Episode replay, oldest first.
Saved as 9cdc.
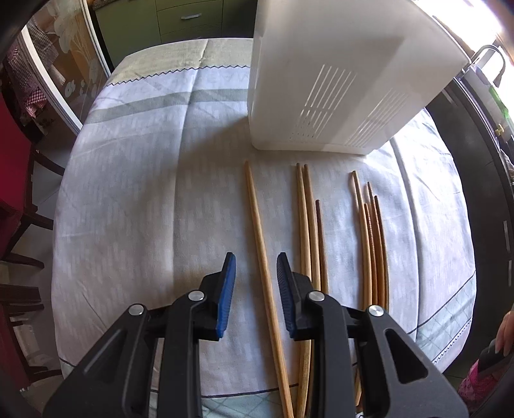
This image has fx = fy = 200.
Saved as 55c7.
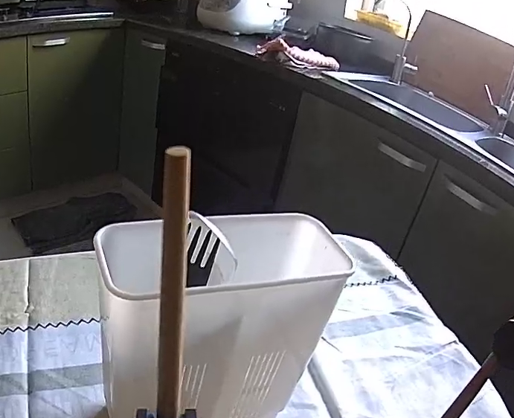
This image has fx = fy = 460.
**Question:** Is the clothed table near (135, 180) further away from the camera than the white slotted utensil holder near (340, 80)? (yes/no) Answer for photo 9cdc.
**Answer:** Yes.

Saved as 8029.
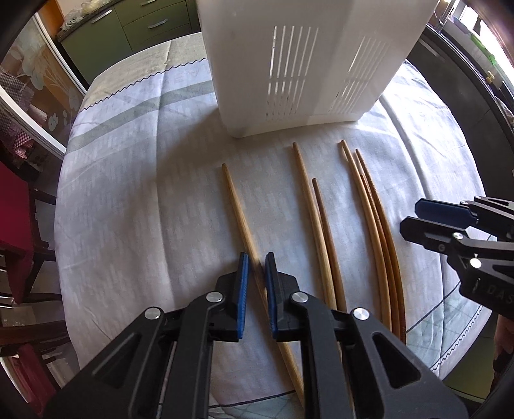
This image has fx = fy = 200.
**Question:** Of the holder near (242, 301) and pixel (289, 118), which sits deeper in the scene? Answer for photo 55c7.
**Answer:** Of the two, the holder near (242, 301) and pixel (289, 118), the farther is pixel (289, 118).

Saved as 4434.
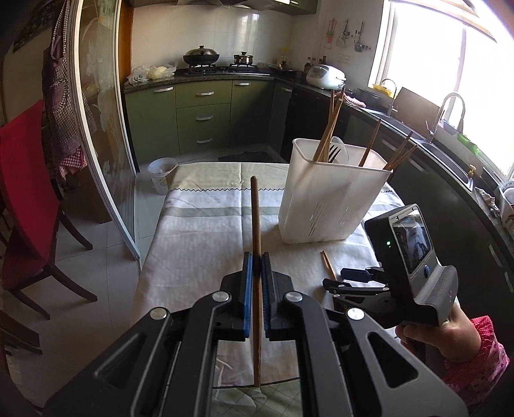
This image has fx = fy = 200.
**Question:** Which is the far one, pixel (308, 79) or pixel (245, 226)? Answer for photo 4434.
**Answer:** Of pixel (308, 79) and pixel (245, 226), the one farther from the camera is pixel (308, 79).

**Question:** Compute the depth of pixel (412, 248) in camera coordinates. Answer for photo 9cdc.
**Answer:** The distance from the camera to pixel (412, 248) is 6.3 inches.

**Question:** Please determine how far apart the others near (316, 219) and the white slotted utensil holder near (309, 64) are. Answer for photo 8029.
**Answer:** A straight line from the others near (316, 219) to the white slotted utensil holder near (309, 64) would be 4.0 inches long.

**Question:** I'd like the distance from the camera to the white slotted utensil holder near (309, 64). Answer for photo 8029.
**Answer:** Looking through the camera, the white slotted utensil holder near (309, 64) is about 3.4 inches away.

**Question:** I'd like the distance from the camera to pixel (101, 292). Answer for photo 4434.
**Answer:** The camera sees pixel (101, 292) at a depth of 31.2 inches.

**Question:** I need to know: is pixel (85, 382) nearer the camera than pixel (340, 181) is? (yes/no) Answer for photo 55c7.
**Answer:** Yes.

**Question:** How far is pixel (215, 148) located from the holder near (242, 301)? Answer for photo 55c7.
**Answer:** Taking depth into account, pixel (215, 148) and the holder near (242, 301) are 49.3 inches apart.

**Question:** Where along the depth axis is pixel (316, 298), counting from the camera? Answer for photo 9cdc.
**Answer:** The z-distance from the camera to pixel (316, 298) is 3.0 inches.

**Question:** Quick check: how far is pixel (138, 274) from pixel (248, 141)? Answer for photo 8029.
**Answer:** The straight-line distance between pixel (138, 274) and pixel (248, 141) is 5.3 inches.

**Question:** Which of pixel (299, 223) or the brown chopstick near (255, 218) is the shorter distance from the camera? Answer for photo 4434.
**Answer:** Out of pixel (299, 223) and the brown chopstick near (255, 218), closest to the camera is the brown chopstick near (255, 218).

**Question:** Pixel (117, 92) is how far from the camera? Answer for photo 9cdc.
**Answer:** The distance from the camera to pixel (117, 92) comes out to 6.9 inches.

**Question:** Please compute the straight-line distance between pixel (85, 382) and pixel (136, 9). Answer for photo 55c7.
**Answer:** The Euclidean distance from pixel (85, 382) to pixel (136, 9) measures 70.3 inches.

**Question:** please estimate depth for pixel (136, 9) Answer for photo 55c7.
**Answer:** Measured from the camera, pixel (136, 9) is 69.6 inches away.

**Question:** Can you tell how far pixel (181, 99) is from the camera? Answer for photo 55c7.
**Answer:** In camera coordinates, pixel (181, 99) has a depth of 59.8 inches.

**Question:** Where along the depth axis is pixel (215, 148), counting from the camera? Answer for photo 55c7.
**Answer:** The z-distance from the camera to pixel (215, 148) is 57.4 inches.

